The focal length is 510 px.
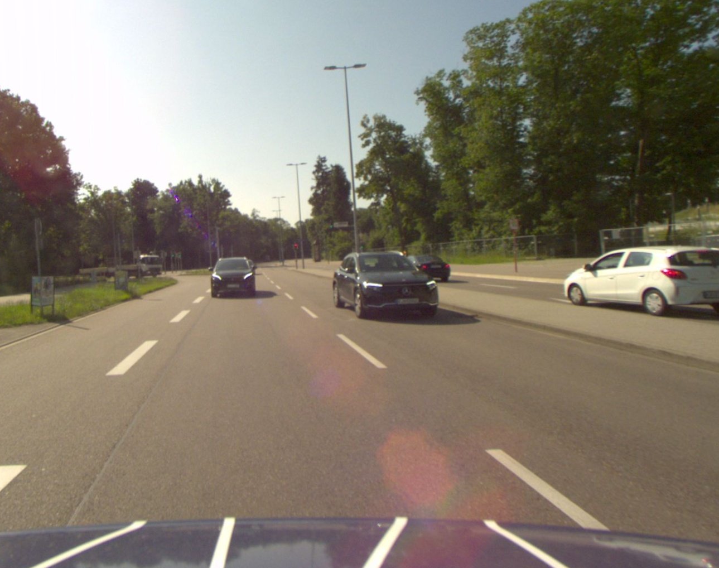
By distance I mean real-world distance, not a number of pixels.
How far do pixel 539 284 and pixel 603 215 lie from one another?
86.9 feet

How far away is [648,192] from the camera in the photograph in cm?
5827

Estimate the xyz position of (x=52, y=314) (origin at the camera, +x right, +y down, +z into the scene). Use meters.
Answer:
(-9.15, 0.96, 13.49)

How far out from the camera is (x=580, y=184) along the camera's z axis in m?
49.8

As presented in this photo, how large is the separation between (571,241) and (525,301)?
32755mm

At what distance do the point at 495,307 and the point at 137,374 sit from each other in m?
9.95

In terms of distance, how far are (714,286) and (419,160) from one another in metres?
60.9

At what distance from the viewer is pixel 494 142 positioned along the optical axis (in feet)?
168

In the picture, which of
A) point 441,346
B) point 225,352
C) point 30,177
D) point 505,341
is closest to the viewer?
point 225,352

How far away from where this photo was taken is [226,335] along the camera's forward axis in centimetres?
1074

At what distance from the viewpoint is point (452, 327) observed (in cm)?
1201

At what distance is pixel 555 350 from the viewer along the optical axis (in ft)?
31.0

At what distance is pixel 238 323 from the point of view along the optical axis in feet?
41.2

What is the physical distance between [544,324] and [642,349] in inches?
109

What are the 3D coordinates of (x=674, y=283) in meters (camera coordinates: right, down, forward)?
(5.97, -0.04, 12.12)

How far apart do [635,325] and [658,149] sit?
4629 centimetres

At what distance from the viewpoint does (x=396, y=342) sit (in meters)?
10.2

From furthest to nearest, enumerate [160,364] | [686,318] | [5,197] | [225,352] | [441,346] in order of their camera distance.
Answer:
[5,197]
[686,318]
[441,346]
[225,352]
[160,364]

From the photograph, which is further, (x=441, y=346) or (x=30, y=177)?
(x=30, y=177)

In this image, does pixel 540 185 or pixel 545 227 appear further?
pixel 540 185

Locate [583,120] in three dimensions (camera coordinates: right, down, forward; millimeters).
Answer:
(17026, -13333, 46512)

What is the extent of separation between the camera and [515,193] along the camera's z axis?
5019cm

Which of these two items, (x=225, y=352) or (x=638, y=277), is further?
(x=638, y=277)
